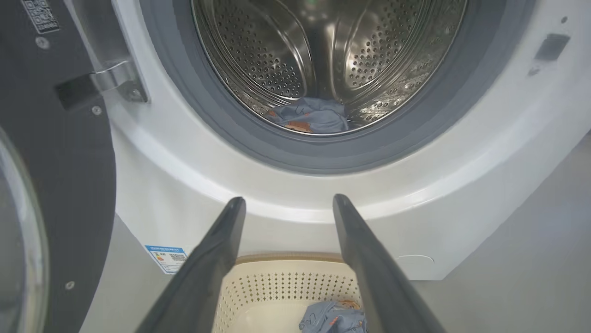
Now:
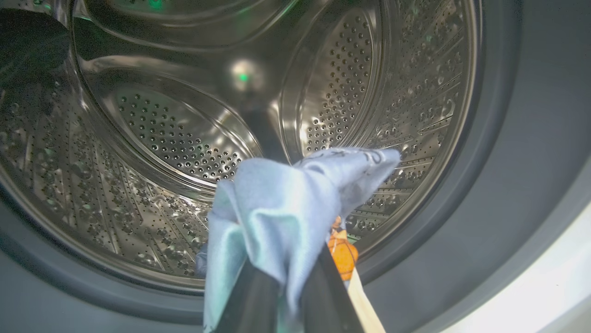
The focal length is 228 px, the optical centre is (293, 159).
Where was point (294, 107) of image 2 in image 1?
[347, 32]
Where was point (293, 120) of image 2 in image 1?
[344, 42]
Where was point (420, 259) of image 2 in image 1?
[412, 111]
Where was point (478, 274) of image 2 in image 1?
[442, 105]
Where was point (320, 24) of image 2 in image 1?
out of view
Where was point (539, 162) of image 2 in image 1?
[486, 27]
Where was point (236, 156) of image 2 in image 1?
[291, 68]
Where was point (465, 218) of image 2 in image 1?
[445, 80]
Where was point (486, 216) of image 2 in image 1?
[456, 73]
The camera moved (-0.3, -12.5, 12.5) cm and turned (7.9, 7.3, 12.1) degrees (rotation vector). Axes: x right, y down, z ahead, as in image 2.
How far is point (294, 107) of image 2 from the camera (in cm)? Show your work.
Same point in image 1: (347, 32)
Lens distortion: small
With the camera's turn undone = (347, 32) rotated by (-7.9, -7.3, -12.1) degrees = (292, 67)
Shift in y = 67 − 107 = -40 px
Pixels from centre = 67 − 159 = -92 px
Depth = (focal length × move down − pixels from centre × move ahead) / shift = (228 × (-12.5) − (-92) × 12.5) / (-40) = (-2850 − (-1150)) / (-40) = -1700 / (-40) = 42.5 cm
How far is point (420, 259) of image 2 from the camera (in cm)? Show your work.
Same point in image 1: (412, 111)
Lens distortion: small
With the camera's turn undone = (412, 111) rotated by (-7.9, -7.3, -12.1) degrees = (367, 126)
Shift in y = 126 − 259 = -133 px
Pixels from centre = 126 − 159 = -33 px
Depth = (focal length × move down − pixels from centre × move ahead) / shift = (228 × (-12.5) − (-33) × 12.5) / (-133) = (-2850 − (-412.5)) / (-133) = -2437.5 / (-133) = 18.3 cm
